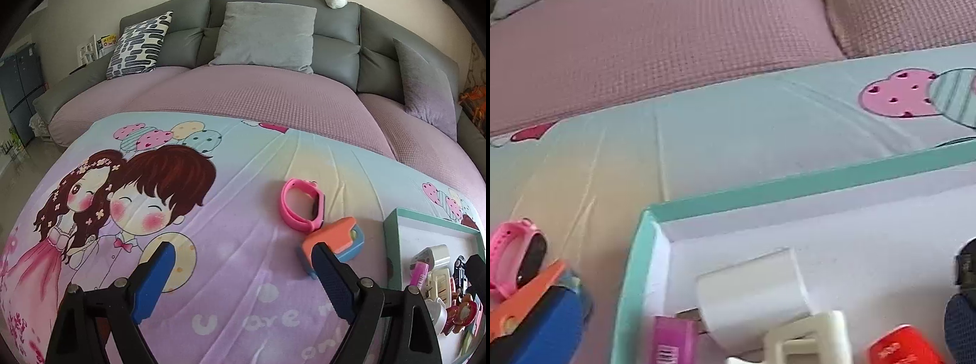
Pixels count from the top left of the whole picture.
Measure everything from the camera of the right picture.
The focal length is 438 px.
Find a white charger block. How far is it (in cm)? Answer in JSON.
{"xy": [752, 294], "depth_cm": 16.1}
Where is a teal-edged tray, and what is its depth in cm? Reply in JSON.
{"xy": [639, 301], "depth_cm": 19.9}
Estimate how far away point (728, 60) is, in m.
0.411
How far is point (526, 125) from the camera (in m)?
0.417
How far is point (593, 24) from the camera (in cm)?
53.9
